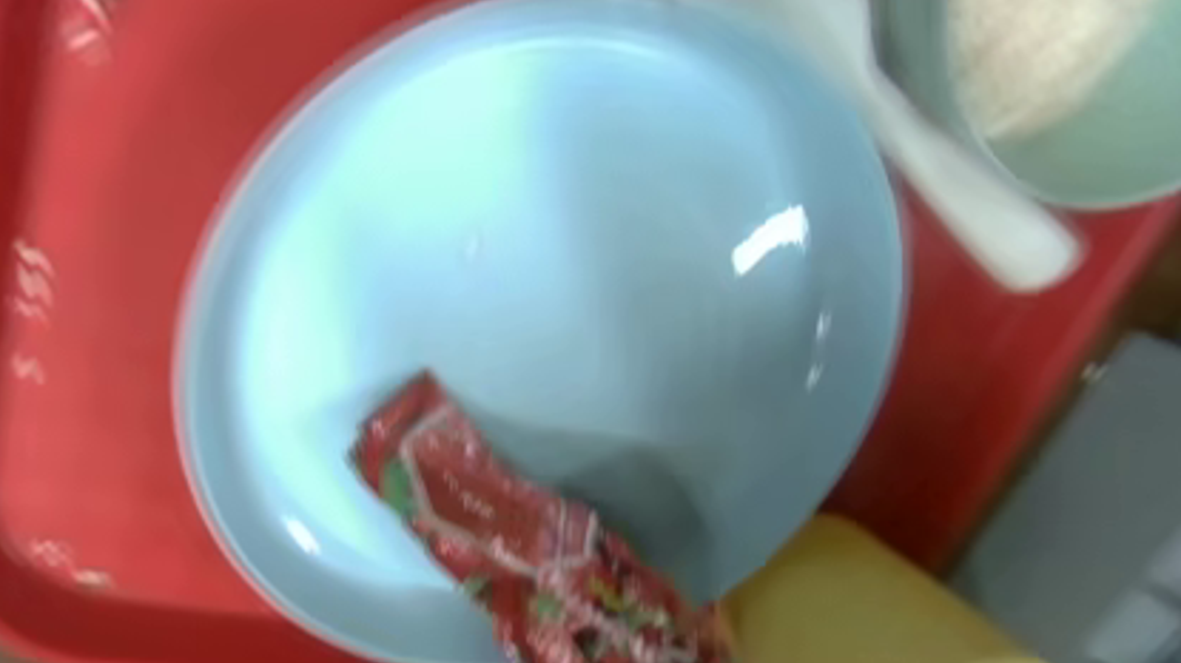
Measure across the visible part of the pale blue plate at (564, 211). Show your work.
Real span ~ 18.1 cm
Opposite edges: (183, 448), (890, 193)
Span in pixels = sqrt((890 - 183)**2 + (448 - 193)**2) = 752 px
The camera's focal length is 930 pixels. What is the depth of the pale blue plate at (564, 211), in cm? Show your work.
Depth = focal length * real span / span in pixels = 930 * 18.1 / 752 = 22.4 cm
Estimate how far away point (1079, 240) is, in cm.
26.9
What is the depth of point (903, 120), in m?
0.229
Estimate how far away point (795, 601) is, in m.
0.267
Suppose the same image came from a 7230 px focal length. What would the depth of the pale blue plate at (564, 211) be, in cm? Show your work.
Depth = focal length * real span / span in pixels = 7230 * 18.1 / 752 = 174.0 cm
